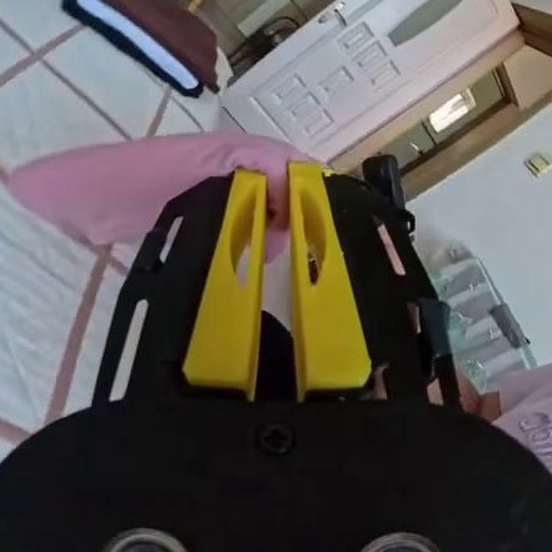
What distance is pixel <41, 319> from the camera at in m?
0.23 m.
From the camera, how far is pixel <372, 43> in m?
Pixel <372, 43> sits about 1.77 m away.
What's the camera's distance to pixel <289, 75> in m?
1.93 m from the camera.
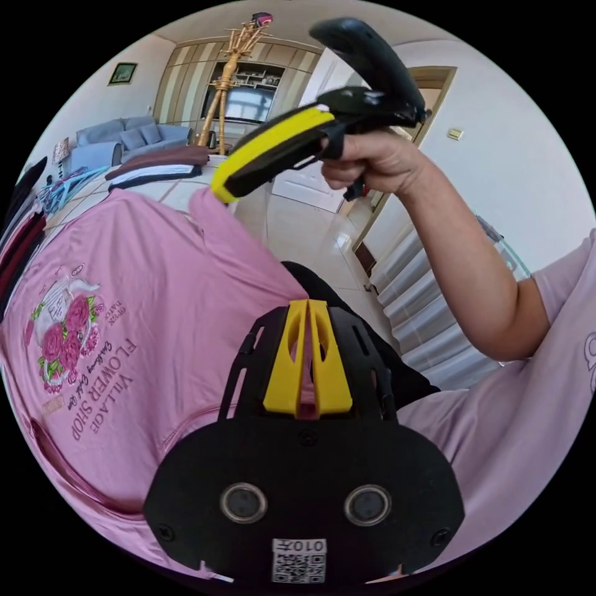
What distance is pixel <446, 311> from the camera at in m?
0.63 m.
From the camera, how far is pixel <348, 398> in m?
Pixel <348, 398> sits about 0.06 m away.
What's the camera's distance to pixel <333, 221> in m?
1.86 m from the camera.
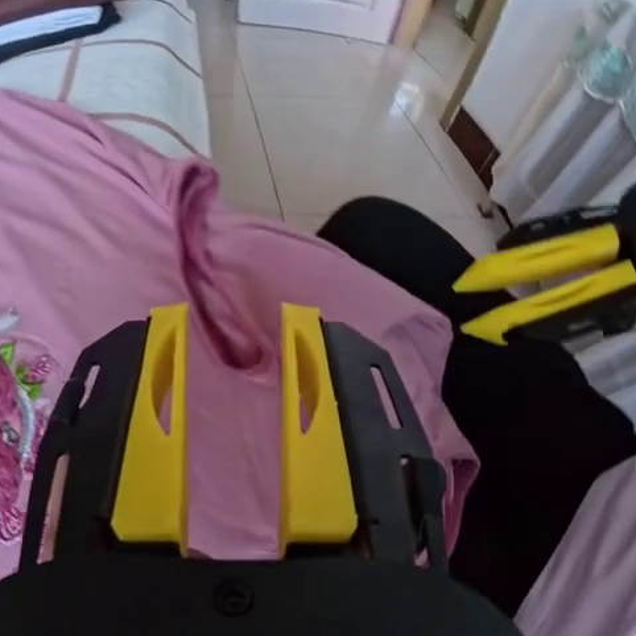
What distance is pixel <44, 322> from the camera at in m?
0.17 m.
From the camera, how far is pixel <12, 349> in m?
Pixel <12, 349> sits about 0.16 m away.
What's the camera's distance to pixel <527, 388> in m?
0.27 m from the camera.
